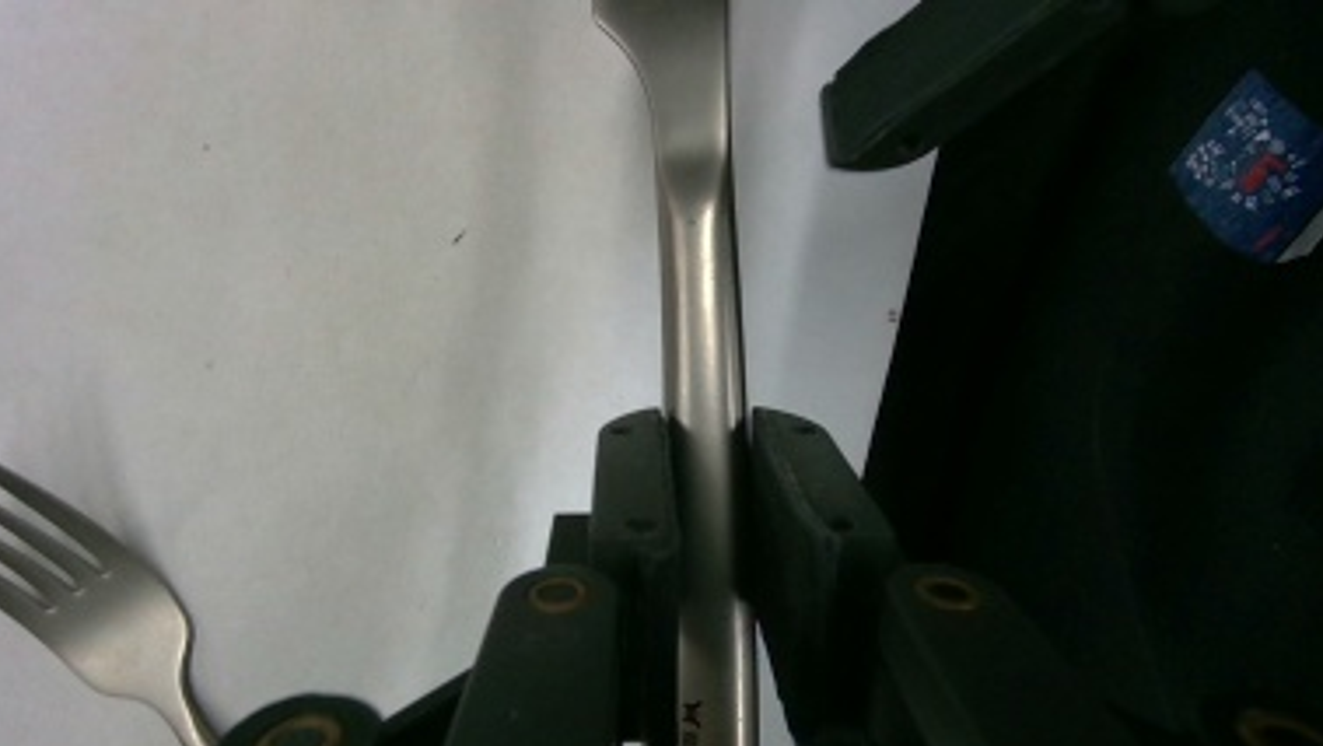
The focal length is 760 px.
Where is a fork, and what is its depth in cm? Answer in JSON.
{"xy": [68, 593], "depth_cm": 14.9}
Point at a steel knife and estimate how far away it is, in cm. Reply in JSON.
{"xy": [705, 299], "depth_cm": 9.1}
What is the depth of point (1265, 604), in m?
0.189
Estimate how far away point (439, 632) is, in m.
0.161
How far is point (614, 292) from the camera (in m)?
0.167
